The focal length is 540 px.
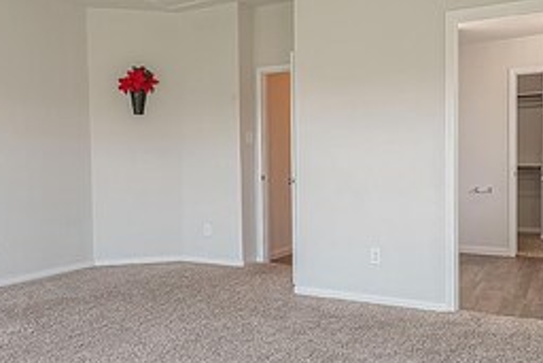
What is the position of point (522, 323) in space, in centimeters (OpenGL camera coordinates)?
(163, -93, -364)

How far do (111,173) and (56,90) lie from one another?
1030 millimetres

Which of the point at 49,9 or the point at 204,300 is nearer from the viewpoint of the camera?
the point at 204,300

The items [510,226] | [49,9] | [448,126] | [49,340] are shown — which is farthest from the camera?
[510,226]

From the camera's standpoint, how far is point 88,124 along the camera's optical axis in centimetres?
568

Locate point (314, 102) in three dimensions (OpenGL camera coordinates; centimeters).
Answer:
(34, 63, -441)

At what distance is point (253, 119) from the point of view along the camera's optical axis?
5.92 metres

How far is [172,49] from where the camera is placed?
5.92 metres

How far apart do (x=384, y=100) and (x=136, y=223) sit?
122 inches

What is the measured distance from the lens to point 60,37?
534 cm

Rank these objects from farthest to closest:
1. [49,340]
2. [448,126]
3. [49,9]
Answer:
1. [49,9]
2. [448,126]
3. [49,340]

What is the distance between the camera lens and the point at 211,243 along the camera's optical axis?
19.3ft

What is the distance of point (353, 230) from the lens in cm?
430

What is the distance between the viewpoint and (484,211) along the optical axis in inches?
256

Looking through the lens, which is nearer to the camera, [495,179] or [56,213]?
[56,213]

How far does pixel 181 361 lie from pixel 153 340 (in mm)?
417

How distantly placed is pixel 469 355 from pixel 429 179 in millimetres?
1346

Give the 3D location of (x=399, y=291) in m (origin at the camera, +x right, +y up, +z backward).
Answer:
(0.94, -0.82, -4.12)

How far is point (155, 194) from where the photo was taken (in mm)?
5912

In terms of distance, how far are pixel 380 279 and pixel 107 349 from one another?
2.10 meters

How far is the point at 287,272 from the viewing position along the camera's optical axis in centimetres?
527

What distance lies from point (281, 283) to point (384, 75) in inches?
78.6

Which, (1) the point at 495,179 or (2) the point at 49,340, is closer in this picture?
(2) the point at 49,340
